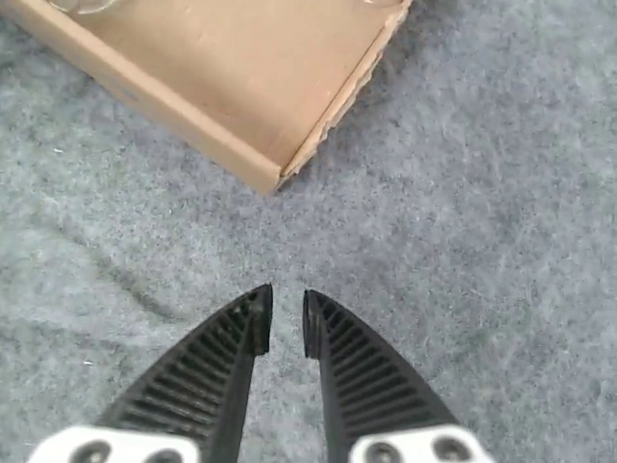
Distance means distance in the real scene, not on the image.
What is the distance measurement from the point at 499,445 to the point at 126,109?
230 millimetres

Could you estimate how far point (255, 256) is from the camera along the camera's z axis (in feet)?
0.640

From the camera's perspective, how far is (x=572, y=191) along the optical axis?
8.77 inches

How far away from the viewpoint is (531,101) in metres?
0.223

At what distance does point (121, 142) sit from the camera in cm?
18.8

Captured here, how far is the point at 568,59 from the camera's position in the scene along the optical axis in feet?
0.749

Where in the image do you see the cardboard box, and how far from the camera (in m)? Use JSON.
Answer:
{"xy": [271, 58], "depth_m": 0.200}

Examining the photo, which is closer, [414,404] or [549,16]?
[414,404]

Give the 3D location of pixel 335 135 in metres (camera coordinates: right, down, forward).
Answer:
(0.008, -0.046, 0.205)

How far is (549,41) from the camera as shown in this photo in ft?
0.745

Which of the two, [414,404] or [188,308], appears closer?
[414,404]

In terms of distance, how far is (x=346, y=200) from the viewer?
204mm

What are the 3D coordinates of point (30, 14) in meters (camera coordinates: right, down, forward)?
(-0.096, -0.072, 0.144)

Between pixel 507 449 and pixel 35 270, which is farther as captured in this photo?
pixel 507 449

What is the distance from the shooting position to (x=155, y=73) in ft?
0.619

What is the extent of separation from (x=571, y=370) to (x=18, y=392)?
9.81 inches

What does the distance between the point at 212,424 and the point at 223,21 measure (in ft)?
0.577

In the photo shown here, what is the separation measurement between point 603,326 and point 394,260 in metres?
0.115
